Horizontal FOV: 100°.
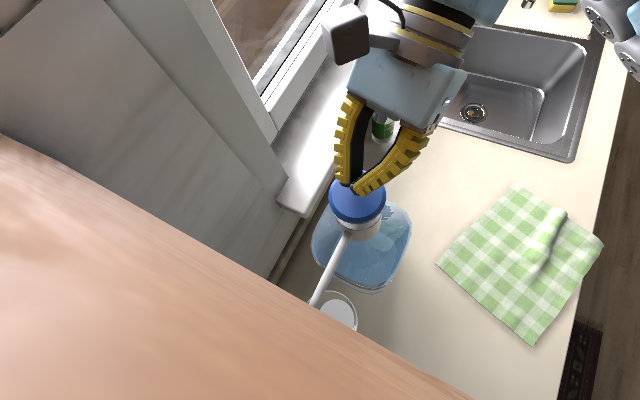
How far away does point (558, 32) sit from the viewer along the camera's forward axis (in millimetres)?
845

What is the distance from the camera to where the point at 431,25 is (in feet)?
0.603

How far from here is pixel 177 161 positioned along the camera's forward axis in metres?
0.295

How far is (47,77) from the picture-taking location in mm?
178

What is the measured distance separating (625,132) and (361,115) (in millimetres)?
2232

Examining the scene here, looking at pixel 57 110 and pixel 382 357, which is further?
pixel 57 110

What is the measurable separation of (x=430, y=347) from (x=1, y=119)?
0.713 metres

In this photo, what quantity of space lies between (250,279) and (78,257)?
0.077m

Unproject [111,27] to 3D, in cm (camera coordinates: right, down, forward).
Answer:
(-15.3, -12.6, 19.9)

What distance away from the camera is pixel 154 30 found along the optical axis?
0.229m

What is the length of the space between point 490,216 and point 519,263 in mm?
121

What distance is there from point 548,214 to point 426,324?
395 millimetres

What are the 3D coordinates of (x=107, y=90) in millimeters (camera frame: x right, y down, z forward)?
(-166, -85, 212)

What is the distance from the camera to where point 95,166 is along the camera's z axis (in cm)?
22.5

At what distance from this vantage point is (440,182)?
0.726 m

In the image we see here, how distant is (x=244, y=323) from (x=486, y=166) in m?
0.825

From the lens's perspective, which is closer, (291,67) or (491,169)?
(291,67)

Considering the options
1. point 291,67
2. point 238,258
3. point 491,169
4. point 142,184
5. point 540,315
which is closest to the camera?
point 142,184

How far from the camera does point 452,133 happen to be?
0.774m

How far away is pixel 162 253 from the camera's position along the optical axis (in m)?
0.064

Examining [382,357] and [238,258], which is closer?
[382,357]

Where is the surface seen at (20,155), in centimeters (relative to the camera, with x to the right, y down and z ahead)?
(-11.9, -1.8, 10.8)

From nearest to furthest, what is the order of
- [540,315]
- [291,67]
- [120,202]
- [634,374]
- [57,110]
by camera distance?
[120,202], [57,110], [291,67], [540,315], [634,374]
